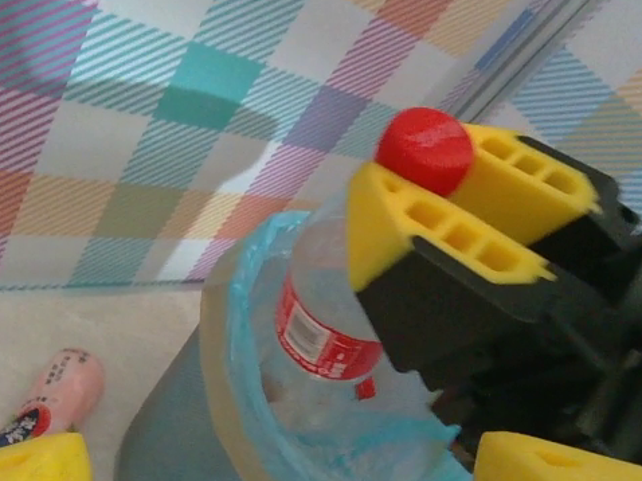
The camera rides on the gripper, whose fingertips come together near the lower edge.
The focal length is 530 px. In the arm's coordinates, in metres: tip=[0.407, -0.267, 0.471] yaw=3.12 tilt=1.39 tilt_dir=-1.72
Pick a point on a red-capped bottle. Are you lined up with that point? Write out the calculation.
Red-capped bottle: at (320, 331)
Going straight down, the gripper lands: below the image
Gap right in the image: about 0.059 m
Gap up in the image: about 0.107 m
Image right, in the arm's axes = (cos(yaw), sin(yaw)) = (cos(3.12), sin(3.12)) = (-1.000, 0.022)
Image up, in the arm's axes = (-sin(yaw), cos(yaw)) = (-0.022, -1.000)
Move = gap right * image right + gap up * image up = 0.059 * (-1.000, 0.022) + 0.107 * (-0.022, -1.000) = (-0.061, -0.106) m
New position = tip + move = (0.407, -0.267) + (-0.061, -0.106) = (0.346, -0.373) m
Distance to move = sqrt((-0.061)^2 + (-0.106)^2) = 0.122 m
Lined up (within 0.02 m)? 0.122 >= 0.02, so no
